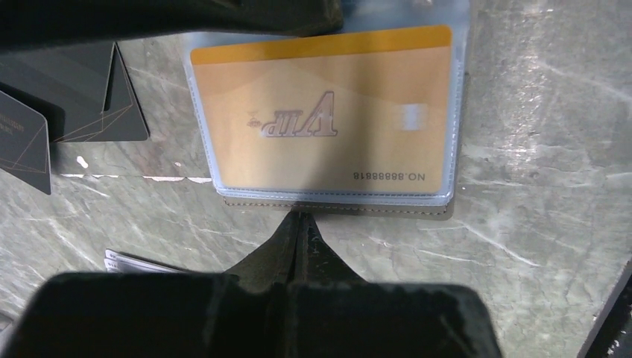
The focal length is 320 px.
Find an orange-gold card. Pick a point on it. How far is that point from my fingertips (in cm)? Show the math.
Where the fingertips would meet: at (301, 218), depth ≈ 14.9 cm
Orange-gold card: at (326, 104), depth ≈ 10.8 cm
Ahead = object depth − fingertip depth = 10.8 − 14.9 = -4.1 cm
Right of the fingertips ≈ 1.0 cm
Down from the fingertips ≈ -4.3 cm
Straight-line distance = √(ahead² + right² + down²) = √((-4.1)² + 1.0² + (-4.3)²) = 6.0 cm
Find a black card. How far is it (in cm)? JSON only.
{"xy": [24, 154], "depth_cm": 16.3}
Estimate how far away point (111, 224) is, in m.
0.195
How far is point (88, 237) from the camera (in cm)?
20.9
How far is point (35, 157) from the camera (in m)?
0.162
